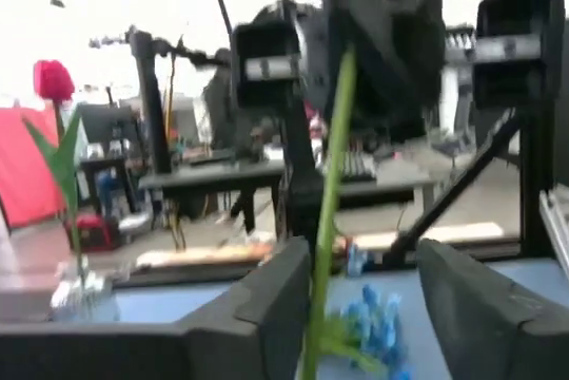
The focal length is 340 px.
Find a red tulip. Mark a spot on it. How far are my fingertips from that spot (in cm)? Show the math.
Where the fingertips would meet: at (366, 252), depth ≈ 11.0 cm
Red tulip: at (54, 86), depth ≈ 33.6 cm
Forward = object depth - fingertip depth = 33.6 - 11.0 = 22.6 cm
Right of the fingertips ≈ -29.0 cm
Down from the fingertips ≈ -12.5 cm
Total distance = √(forward² + right² + down²) = √(22.6² + (-29.0)² + (-12.5)²) = 38.8 cm
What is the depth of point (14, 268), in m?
3.291
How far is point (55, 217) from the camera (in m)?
4.932
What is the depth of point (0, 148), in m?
4.253
